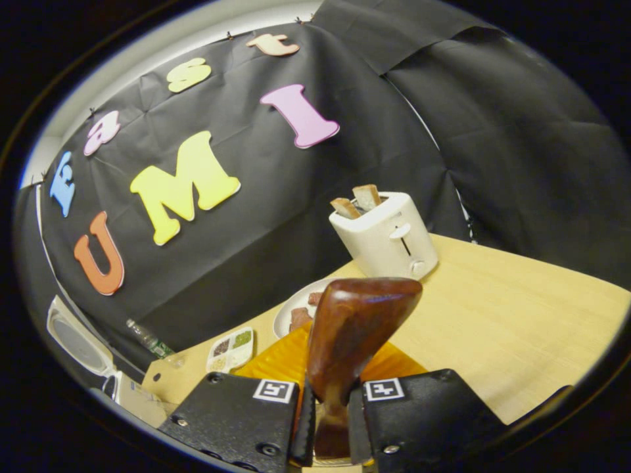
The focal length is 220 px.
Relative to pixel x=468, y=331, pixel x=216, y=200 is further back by 40.2cm.
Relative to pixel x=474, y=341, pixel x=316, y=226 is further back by 47.6cm.
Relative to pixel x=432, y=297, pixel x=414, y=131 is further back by 38.3cm.
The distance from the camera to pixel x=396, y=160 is 66.4cm.
